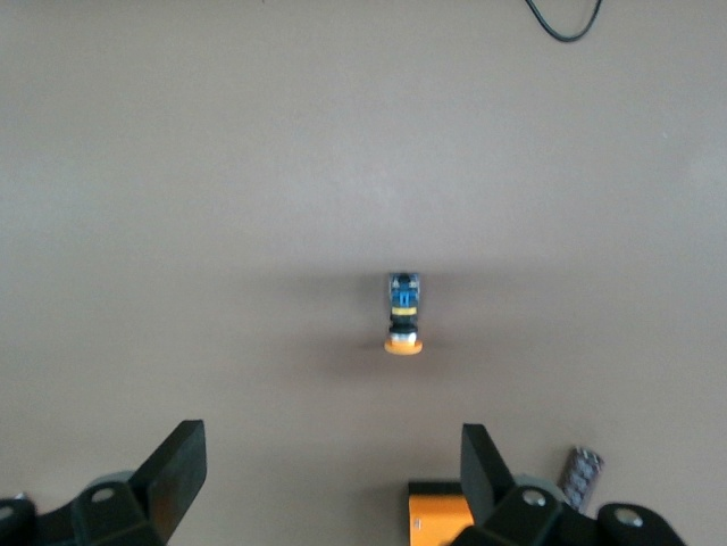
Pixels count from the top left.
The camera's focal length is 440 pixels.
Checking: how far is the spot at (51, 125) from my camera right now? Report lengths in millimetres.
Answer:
464 mm.
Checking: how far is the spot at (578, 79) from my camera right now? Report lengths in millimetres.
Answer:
432 mm.
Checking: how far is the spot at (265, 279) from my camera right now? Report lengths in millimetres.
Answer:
472 mm.
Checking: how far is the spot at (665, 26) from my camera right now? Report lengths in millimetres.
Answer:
423 mm.
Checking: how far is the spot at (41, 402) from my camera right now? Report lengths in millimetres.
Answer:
503 mm.
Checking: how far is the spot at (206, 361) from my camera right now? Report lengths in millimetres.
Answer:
486 mm.
